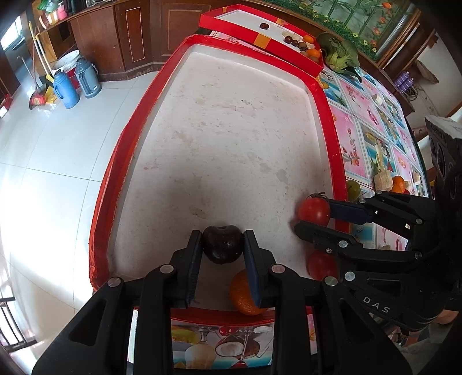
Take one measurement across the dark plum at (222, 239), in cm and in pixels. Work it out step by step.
Physical size ≈ 2.6 cm
Opposite edges: (222, 225), (223, 264)
Size in the image = √((223 − 222)² + (264 − 225)²) = 39 px
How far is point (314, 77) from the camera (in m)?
0.265
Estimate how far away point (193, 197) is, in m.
0.138
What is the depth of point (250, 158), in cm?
16.2
